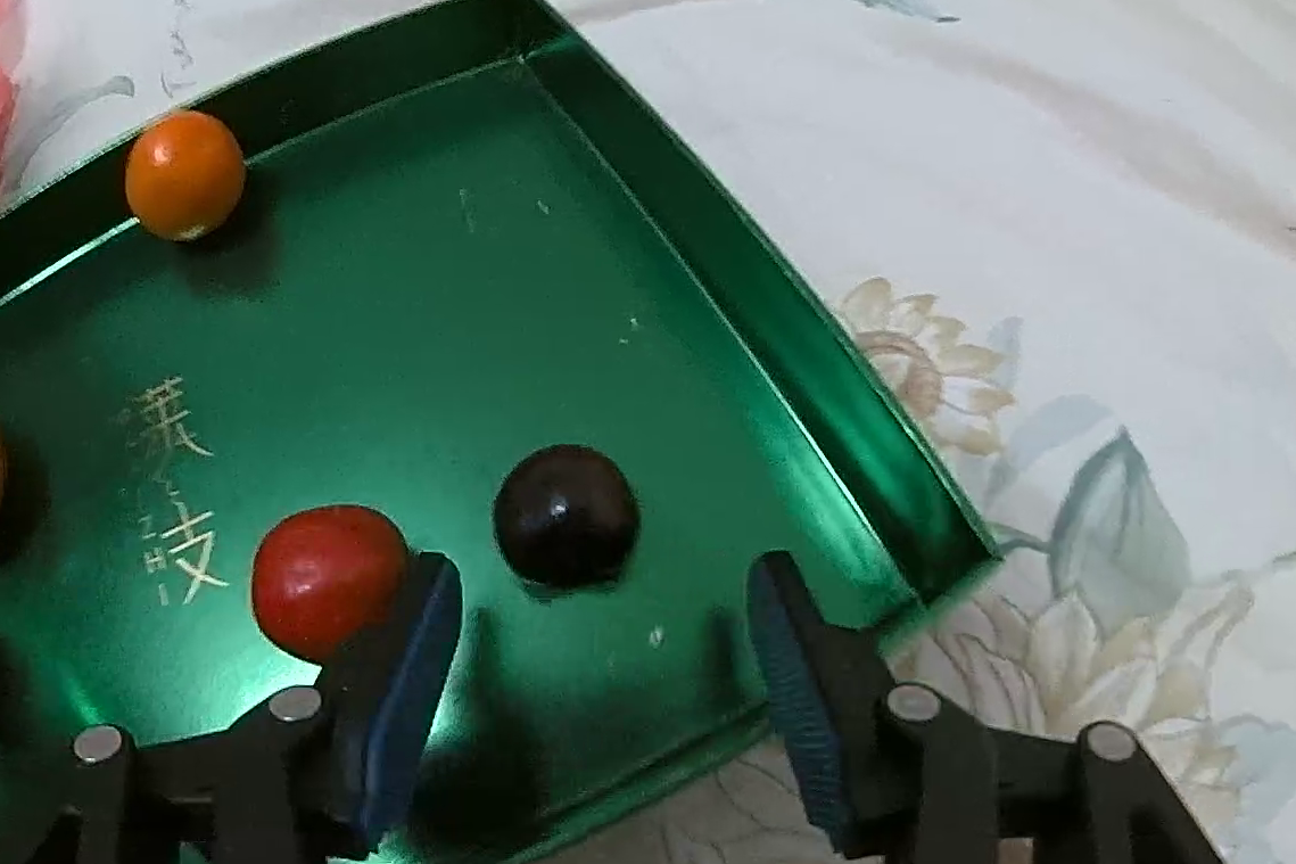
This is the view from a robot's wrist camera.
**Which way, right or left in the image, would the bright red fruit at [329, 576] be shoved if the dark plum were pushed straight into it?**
Left.

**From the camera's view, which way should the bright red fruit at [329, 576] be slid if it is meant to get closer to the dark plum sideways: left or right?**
Right.

